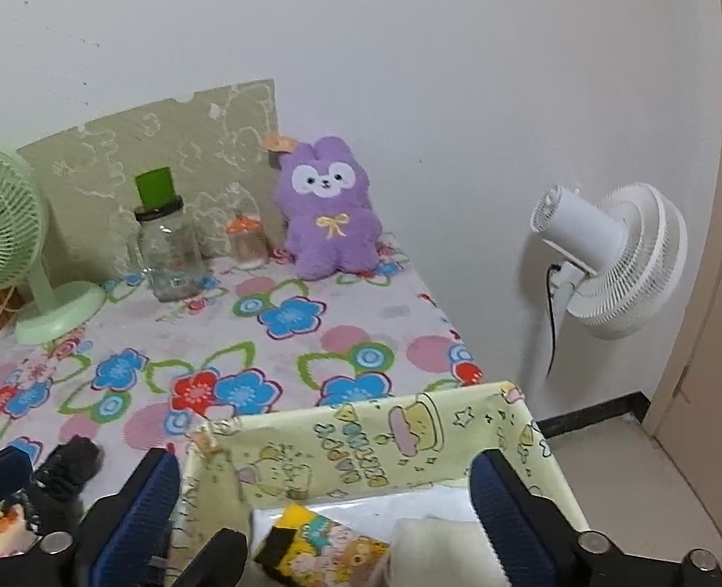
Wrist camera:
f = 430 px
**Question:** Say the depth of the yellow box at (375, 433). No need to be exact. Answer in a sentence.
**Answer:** The yellow box at (375, 433) has a depth from the camera of 25 centimeters.

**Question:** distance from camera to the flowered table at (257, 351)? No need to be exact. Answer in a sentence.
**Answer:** In this image, the depth of the flowered table at (257, 351) is roughly 46 centimeters.

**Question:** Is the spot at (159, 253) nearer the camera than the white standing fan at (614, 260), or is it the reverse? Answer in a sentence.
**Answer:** Of the spot at (159, 253) and the white standing fan at (614, 260), the lower depth value goes to the spot at (159, 253).

